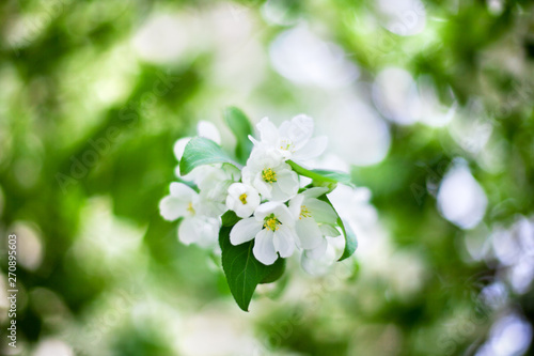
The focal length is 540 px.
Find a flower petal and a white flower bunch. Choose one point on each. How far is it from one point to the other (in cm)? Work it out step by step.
Flower petal: pixel (311, 149), depth ≈ 30.1 cm
White flower bunch: pixel (255, 200), depth ≈ 27.7 cm
Gap across the image ≈ 4.1 cm
Depth gap = 30.1 − 27.7 = 2.4 cm
Straight-line distance = √(gap across the image² + depth gap²) = √(4.1² + 2.4²) = 4.8 cm
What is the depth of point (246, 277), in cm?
28.2
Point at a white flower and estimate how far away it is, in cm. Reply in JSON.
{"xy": [291, 138], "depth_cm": 30.1}
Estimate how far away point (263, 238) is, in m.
0.286
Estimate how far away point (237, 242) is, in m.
0.283
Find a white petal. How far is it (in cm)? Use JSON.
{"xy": [265, 247], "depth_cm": 28.6}
